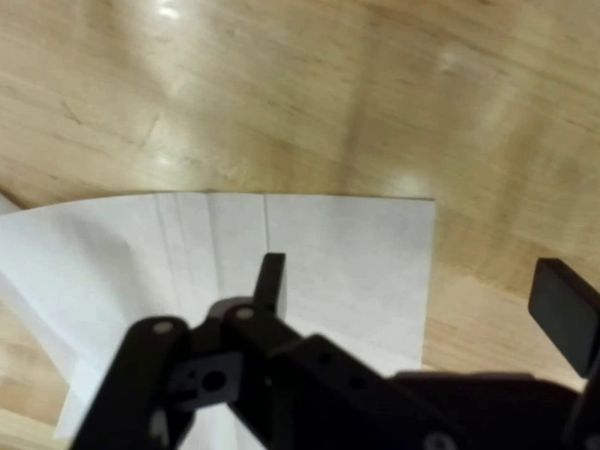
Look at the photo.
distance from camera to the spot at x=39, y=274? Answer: roughly 21.3 cm
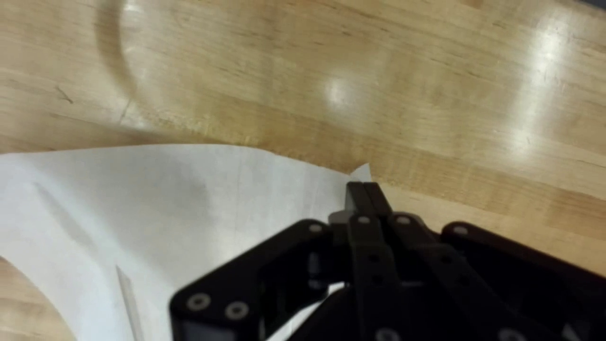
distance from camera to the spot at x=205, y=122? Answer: roughly 19.1 cm
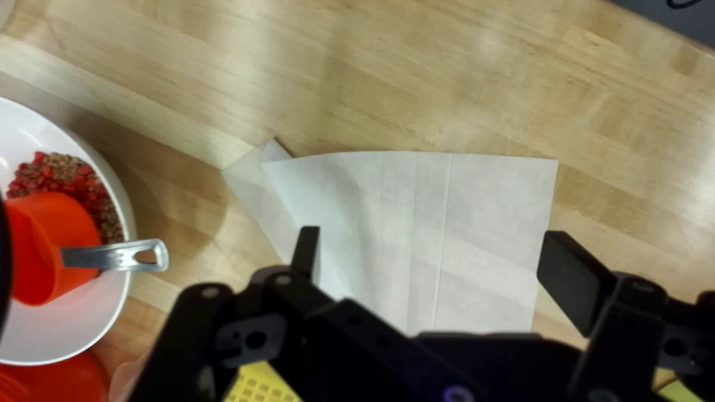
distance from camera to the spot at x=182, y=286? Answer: roughly 33.4 cm
